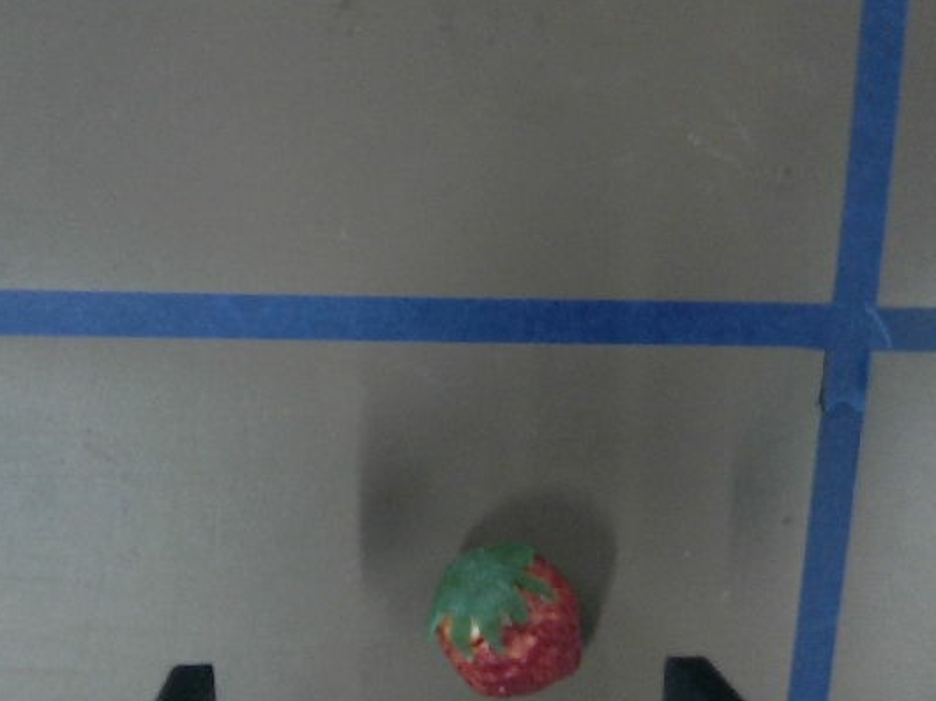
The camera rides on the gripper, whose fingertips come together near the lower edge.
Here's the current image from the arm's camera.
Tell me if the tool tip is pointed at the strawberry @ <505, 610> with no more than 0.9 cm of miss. no
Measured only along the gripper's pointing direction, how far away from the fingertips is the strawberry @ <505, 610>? 0.2 in
